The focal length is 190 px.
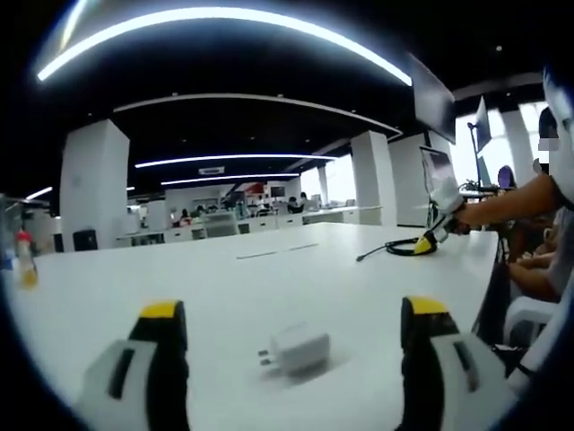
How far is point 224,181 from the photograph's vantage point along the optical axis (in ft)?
20.00

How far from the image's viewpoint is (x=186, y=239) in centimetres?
220.9

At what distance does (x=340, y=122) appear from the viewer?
159.54 inches

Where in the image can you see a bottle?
(24, 260)

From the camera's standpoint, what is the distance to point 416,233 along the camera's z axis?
2.028ft

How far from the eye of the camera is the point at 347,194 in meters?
6.16

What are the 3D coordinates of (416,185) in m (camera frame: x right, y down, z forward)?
(3.490, -0.817, 4.339)

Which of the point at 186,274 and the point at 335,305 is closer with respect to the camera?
the point at 335,305

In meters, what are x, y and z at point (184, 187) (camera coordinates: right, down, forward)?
(-3.628, -0.946, 5.671)

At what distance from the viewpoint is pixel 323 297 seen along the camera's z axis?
28.2 cm

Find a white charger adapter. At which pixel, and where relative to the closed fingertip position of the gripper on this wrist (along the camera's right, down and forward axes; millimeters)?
(300, 351), offset (10, 61, 0)

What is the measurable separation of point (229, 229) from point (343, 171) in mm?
5075

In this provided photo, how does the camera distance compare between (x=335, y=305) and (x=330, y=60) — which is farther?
(x=330, y=60)

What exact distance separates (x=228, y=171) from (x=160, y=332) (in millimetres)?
6467

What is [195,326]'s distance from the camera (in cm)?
20.4

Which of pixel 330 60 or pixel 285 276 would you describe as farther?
pixel 330 60

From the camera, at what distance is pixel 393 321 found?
0.18 meters

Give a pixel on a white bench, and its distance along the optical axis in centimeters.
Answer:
[224,287], 34.7 centimeters

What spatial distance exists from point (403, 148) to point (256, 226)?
186.52 inches

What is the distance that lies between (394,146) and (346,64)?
3646 millimetres
